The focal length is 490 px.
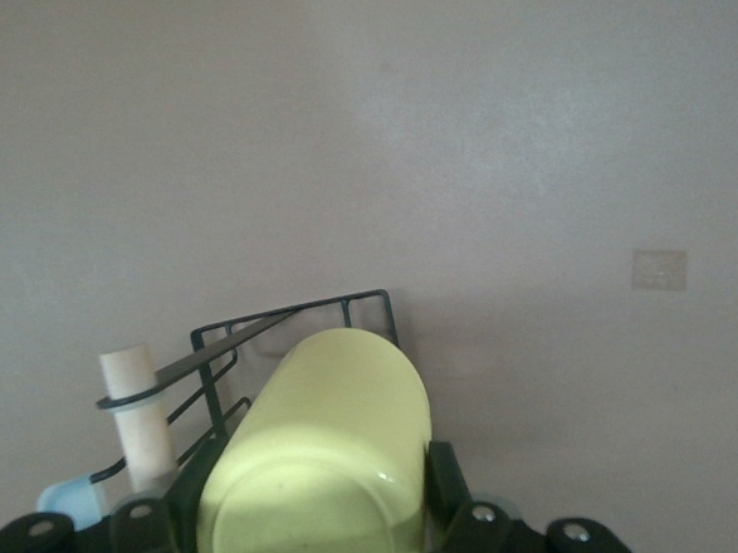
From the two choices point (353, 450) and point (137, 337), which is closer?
point (353, 450)

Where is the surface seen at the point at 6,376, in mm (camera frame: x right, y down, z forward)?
(-261, 72, 343)

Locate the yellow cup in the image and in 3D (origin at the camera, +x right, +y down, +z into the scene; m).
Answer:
[316, 465], at (-0.013, 0.045, 0.114)

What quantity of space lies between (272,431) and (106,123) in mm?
285

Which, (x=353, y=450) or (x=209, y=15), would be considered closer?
(x=353, y=450)

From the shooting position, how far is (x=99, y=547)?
106 mm

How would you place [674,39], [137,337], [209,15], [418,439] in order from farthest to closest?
1. [137,337]
2. [209,15]
3. [674,39]
4. [418,439]

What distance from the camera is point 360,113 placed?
298mm

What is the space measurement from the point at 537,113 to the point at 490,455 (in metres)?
0.21

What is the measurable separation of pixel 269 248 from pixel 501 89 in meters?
0.17

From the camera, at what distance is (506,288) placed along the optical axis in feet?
0.97

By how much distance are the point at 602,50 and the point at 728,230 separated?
0.12 m

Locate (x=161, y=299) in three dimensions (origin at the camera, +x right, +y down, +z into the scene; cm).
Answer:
(-13.9, 1.6, 32.3)

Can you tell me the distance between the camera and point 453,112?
0.956 ft

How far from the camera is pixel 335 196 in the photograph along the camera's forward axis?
0.30 metres

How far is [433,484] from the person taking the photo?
0.428 ft

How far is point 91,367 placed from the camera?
0.33m

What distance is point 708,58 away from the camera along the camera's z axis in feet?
0.89
